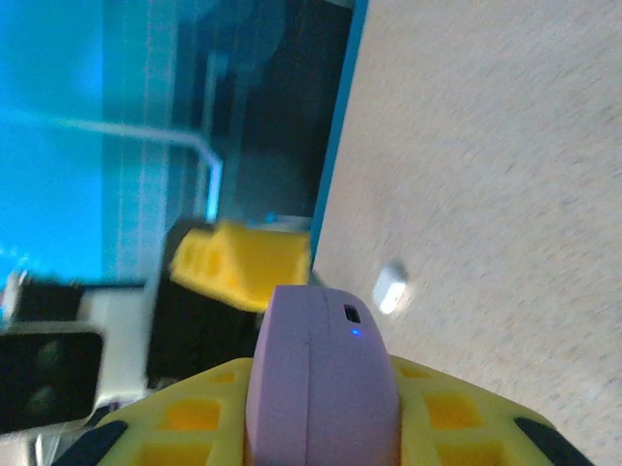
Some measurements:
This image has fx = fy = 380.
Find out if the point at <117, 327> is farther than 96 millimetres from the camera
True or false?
true

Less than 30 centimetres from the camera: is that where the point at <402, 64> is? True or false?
false

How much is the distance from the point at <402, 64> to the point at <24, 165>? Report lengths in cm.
Around 62.6 centimetres.

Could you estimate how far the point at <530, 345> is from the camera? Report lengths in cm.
Roughly 32.2 centimetres.

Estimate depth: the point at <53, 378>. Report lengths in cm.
The depth is 14.9 centimetres.

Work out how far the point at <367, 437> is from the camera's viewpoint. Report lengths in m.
I'd say 0.062 metres.

